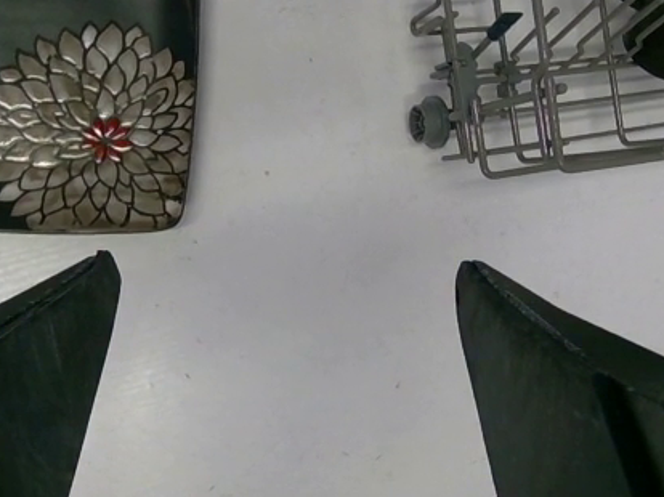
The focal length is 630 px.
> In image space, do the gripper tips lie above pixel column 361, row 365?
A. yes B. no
A.
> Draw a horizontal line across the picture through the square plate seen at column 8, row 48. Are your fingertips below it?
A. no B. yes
B.
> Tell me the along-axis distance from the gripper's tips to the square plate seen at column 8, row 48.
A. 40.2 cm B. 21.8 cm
B.
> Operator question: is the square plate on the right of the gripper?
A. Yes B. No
B.
